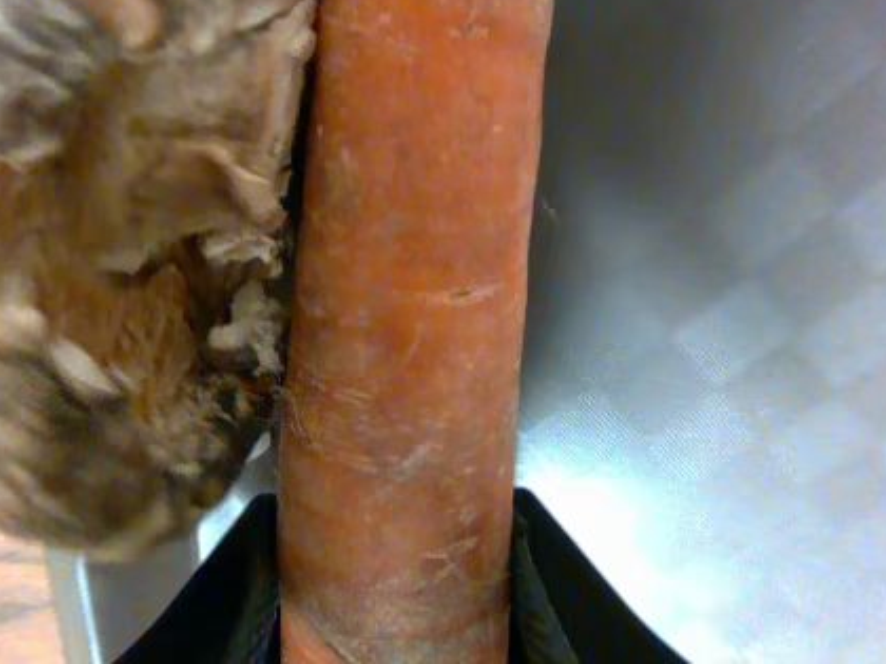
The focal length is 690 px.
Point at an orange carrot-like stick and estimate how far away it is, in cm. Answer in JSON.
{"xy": [437, 1], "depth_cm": 6.3}
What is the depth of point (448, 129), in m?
0.066
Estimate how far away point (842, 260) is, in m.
0.089
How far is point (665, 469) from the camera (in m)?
0.101
